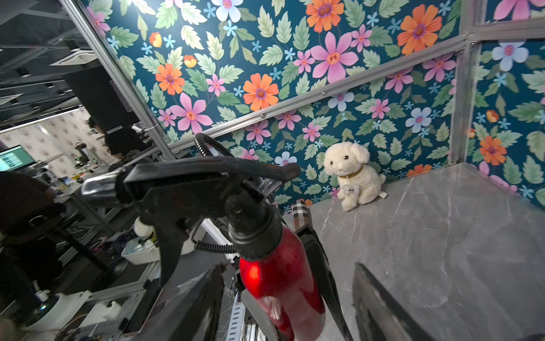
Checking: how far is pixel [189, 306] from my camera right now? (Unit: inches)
I'd estimate 2.8 in.

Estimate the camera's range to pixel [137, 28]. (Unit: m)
That's 0.551 m.

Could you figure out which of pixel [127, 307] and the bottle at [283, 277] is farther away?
That would be pixel [127, 307].

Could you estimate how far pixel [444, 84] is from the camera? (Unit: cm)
Pixel [444, 84] sits about 61.7 cm away.

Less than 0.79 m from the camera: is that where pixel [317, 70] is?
Yes.

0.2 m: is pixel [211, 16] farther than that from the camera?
Yes.

